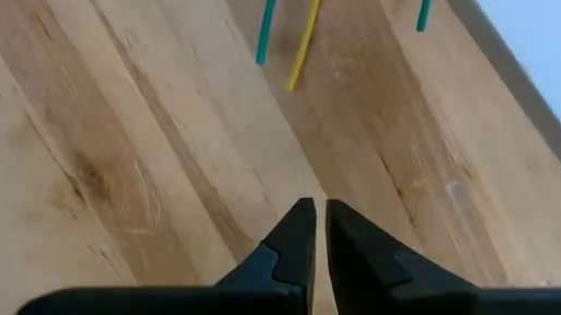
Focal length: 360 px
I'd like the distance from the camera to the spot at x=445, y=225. 12.2 centimeters.
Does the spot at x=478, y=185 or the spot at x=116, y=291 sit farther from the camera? The spot at x=478, y=185.
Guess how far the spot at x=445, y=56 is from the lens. 11.1 centimeters.
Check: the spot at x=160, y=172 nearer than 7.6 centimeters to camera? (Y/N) N.
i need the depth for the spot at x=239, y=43 12.1 centimeters.
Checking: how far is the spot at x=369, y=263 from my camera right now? 6.6 centimeters.
